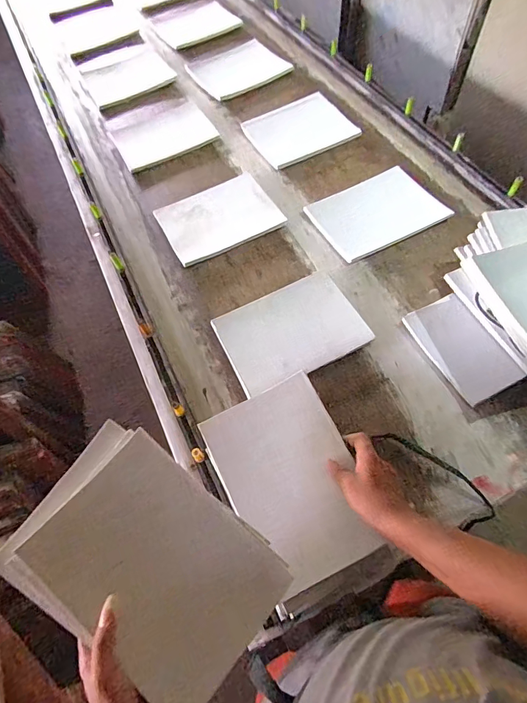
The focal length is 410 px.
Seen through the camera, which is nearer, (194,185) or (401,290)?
(401,290)

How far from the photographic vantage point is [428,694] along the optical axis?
0.330 metres

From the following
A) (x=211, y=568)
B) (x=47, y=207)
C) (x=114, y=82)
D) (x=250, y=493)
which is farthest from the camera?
(x=47, y=207)

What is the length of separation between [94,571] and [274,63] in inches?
52.86

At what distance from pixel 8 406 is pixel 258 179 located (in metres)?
0.939

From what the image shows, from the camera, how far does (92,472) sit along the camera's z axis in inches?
21.00

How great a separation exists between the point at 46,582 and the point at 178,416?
11.91 inches

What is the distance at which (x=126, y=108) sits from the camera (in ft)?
3.933

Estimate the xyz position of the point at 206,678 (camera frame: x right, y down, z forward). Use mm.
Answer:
(-64, 362, 464)

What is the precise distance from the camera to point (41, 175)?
2273 millimetres

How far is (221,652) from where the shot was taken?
477 millimetres

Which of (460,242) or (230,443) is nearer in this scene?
(230,443)

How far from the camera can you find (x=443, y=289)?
0.849m

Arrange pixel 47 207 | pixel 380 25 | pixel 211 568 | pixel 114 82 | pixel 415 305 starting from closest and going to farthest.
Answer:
pixel 211 568
pixel 415 305
pixel 114 82
pixel 380 25
pixel 47 207

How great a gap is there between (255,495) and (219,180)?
31.20 inches

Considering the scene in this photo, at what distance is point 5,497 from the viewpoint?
108.6 cm

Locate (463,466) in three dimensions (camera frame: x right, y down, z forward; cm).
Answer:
(32.7, 18.8, 68.6)

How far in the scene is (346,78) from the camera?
117.6 centimetres

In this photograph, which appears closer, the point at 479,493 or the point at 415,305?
the point at 479,493

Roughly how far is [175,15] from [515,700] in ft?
6.143

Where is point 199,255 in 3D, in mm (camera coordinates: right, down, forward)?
(-148, -221, 929)

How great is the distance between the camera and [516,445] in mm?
695

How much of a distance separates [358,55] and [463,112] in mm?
489
